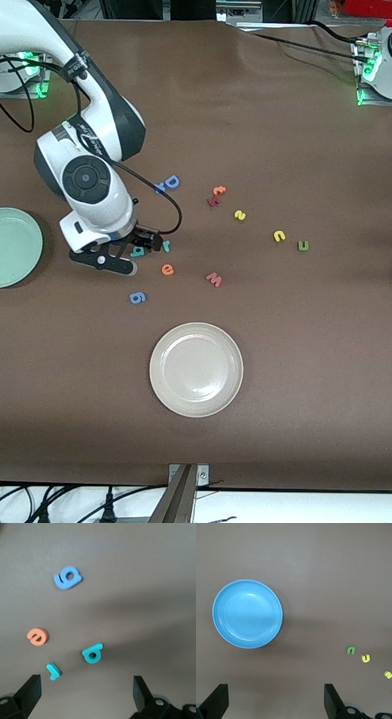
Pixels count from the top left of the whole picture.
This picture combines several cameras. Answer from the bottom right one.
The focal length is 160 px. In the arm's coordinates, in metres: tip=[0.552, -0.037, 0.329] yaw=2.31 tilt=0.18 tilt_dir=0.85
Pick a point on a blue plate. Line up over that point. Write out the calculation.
Blue plate: at (247, 614)
Going straight down, the gripper lands at: (281, 619)
Error right in the picture ~ -0.098 m
Error up in the picture ~ 0.012 m
Picture right, in the arm's axes = (cos(yaw), sin(yaw)) = (cos(2.31), sin(2.31)) = (-0.674, 0.739)
Picture up, in the arm's axes = (-sin(yaw), cos(yaw)) = (-0.739, -0.674)
Move = error right * picture right + error up * picture up = -0.098 * (-0.674, 0.739) + 0.012 * (-0.739, -0.674) = (0.057, -0.081) m
New position = tip + move = (0.552, -0.037) + (0.057, -0.081) = (0.609, -0.118) m
Distance to move = sqrt(0.057**2 + (-0.081)**2) = 0.099 m
Lined up to begin with (within 0.02 m)? 0.099 >= 0.02, so no
